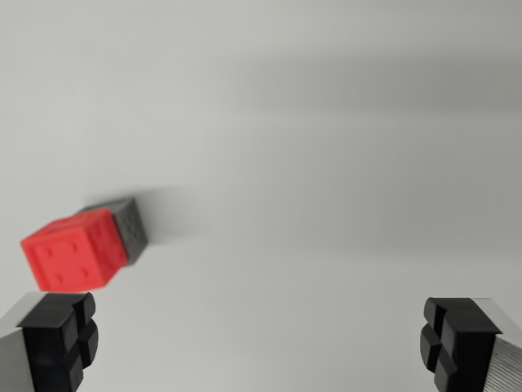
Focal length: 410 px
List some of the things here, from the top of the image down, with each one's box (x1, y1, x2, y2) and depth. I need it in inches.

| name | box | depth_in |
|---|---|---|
| gray cube | [80, 198, 148, 265] | 15.9 |
| red cube | [21, 208, 126, 292] | 13.1 |

